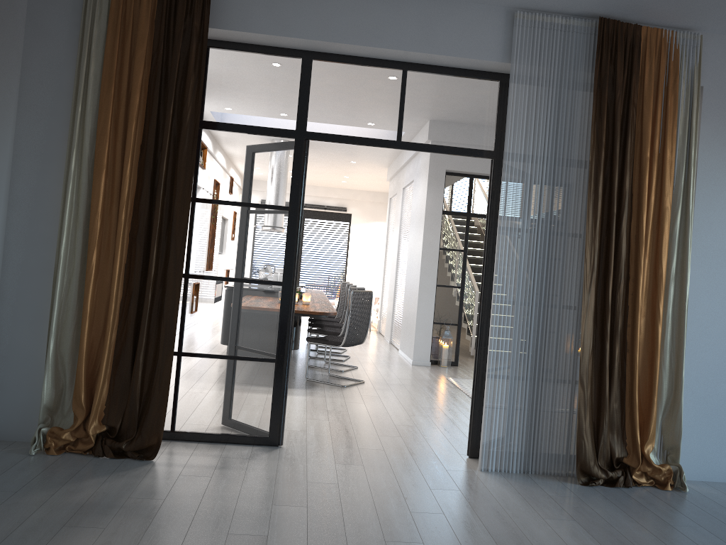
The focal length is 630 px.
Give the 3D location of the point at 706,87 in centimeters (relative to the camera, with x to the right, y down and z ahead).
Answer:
(237, -116, 434)

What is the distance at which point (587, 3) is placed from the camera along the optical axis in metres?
4.06

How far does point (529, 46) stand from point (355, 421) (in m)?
3.13

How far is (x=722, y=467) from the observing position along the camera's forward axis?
4316 millimetres

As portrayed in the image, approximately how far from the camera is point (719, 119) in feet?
14.3

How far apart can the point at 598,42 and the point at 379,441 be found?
3.15 meters

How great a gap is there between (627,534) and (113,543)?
8.20 feet

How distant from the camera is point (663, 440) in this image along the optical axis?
4212 millimetres

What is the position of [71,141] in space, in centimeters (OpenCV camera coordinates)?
(-181, -71, 391)

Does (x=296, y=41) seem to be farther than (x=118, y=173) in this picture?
Yes

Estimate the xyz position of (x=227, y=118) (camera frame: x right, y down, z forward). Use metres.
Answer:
(-0.91, -0.93, 4.26)

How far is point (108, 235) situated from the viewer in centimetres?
389

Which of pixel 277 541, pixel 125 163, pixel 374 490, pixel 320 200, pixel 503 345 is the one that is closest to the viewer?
pixel 277 541

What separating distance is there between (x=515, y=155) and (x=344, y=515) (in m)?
2.46

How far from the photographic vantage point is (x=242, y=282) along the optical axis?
13.9ft

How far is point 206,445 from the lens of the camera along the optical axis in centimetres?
415

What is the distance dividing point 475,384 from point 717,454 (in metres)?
1.72

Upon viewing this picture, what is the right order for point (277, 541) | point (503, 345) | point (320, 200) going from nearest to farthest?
point (277, 541) → point (503, 345) → point (320, 200)

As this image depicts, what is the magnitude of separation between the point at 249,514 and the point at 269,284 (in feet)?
5.23

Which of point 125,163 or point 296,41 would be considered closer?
point 125,163

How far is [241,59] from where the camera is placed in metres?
4.27

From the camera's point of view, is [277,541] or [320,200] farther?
[320,200]

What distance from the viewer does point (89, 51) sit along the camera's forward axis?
3937 mm
